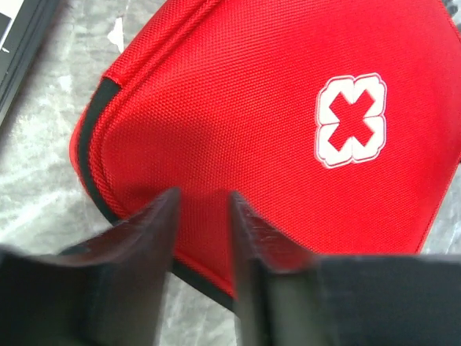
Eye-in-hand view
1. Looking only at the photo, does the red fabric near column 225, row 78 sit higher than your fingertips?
Yes.
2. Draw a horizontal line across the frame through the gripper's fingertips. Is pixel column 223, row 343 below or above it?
In the frame, pixel column 223, row 343 is below the gripper's fingertips.
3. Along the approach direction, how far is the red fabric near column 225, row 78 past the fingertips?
49 millimeters ahead.
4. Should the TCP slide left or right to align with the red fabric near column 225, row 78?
That's right.
